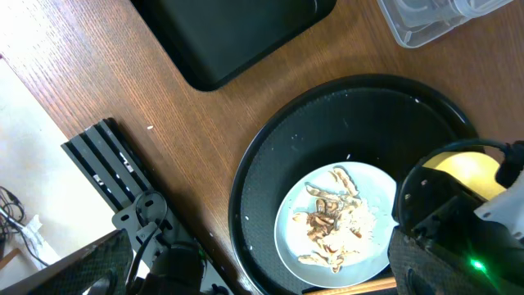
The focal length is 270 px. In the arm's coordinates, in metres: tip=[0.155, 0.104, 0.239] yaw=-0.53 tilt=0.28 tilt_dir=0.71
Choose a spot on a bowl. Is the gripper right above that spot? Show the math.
Bowl: pixel (375, 183)
Going straight down, the gripper lands at: (243, 136)
Offset right in the picture ~ 0.180 m
Offset up in the picture ~ -0.066 m
Picture right, in the arm's axes = (cos(yaw), sin(yaw)) = (cos(-0.53), sin(-0.53)) = (0.863, -0.506)
Picture up, in the arm's axes = (-sin(yaw), cos(yaw)) = (0.506, 0.863)
Move = offset right * picture right + offset up * picture up = 0.180 * (0.863, -0.506) + (-0.066) * (0.506, 0.863) = (0.122, -0.148) m
Goal = tip + move = (0.155, 0.104) + (0.122, -0.148) = (0.277, -0.044) m
Distance to move = sqrt(0.122**2 + (-0.148)**2) = 0.192 m
Lined up (within 0.02 m)? 0.192 >= 0.02, so no
